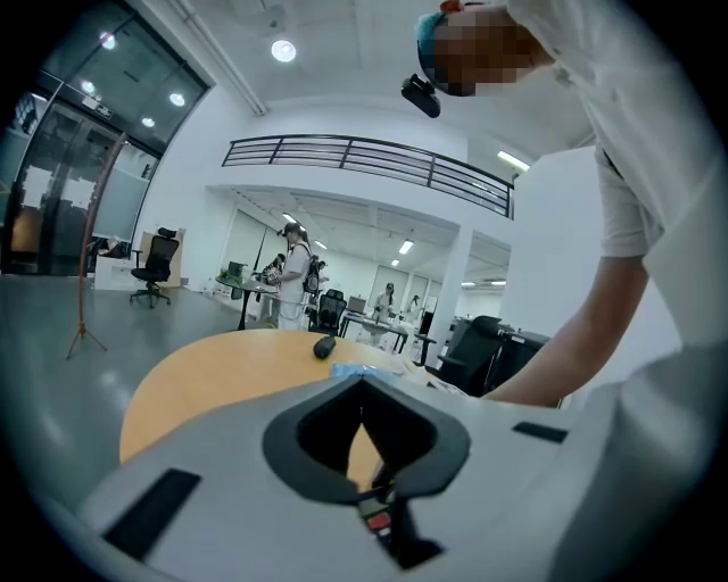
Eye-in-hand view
How far is the point at x=234, y=300 from the point at x=501, y=237 (centimetres)? Just the number. -> 586
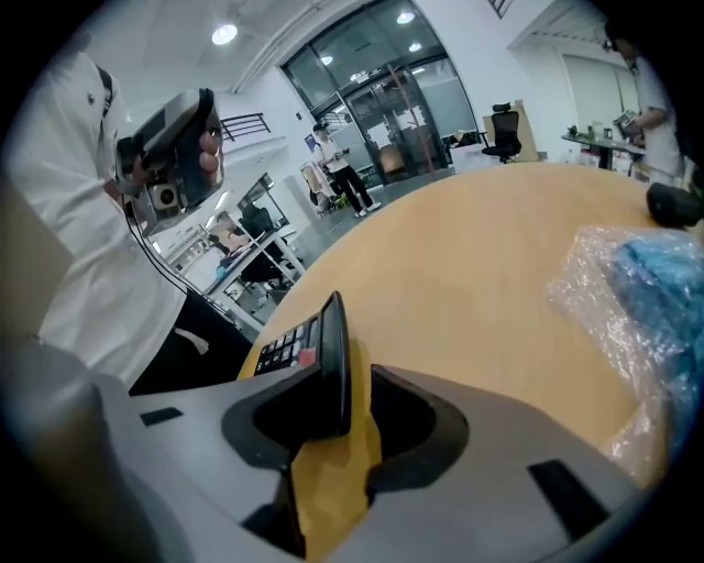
How far is the point at x=383, y=176 from the point at x=343, y=178 (centimetres)? Just the number. -> 146
